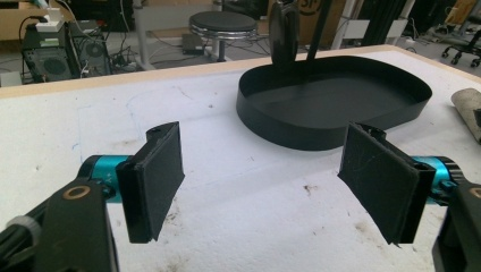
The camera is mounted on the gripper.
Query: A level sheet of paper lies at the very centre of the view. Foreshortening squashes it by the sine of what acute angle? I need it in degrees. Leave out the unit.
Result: 38
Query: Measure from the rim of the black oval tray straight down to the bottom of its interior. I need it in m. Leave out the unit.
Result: 0.03
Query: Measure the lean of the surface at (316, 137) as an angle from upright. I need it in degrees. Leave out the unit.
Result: 1
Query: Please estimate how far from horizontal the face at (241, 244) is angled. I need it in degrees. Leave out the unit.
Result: 0
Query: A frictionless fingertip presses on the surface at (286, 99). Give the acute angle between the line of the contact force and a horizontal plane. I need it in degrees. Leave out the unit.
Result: 90
